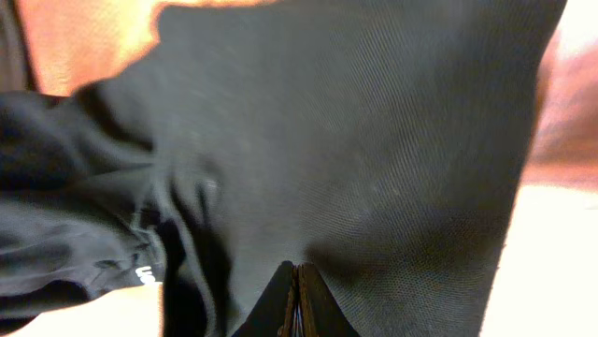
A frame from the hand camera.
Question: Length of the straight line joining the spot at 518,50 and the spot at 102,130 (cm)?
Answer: Approx. 22.6 cm.

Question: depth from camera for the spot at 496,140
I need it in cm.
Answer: Approx. 10.2 cm.

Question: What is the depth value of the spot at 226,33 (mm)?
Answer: Approx. 152 mm.

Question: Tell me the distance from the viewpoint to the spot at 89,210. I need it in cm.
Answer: Approx. 19.8 cm.

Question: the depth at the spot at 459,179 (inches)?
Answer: Approx. 4.2 in.

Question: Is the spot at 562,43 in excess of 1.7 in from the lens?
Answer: Yes.

